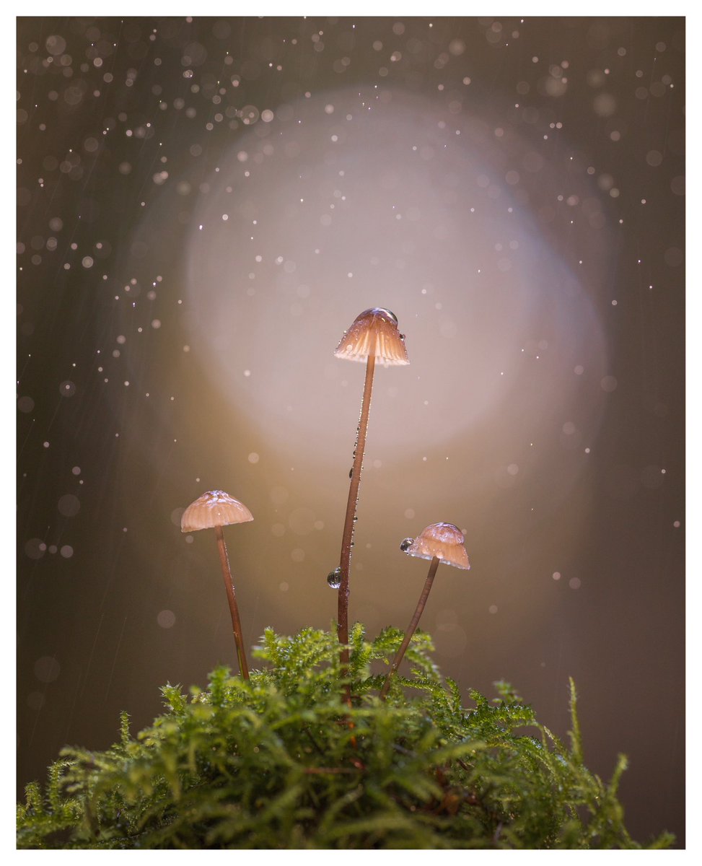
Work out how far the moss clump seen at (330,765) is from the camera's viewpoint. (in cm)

approximately 5.5 centimetres

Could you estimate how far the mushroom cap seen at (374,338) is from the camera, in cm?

approximately 7.4 centimetres

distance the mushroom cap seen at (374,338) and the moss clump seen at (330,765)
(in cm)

approximately 4.6 centimetres

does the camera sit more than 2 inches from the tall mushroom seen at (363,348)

yes

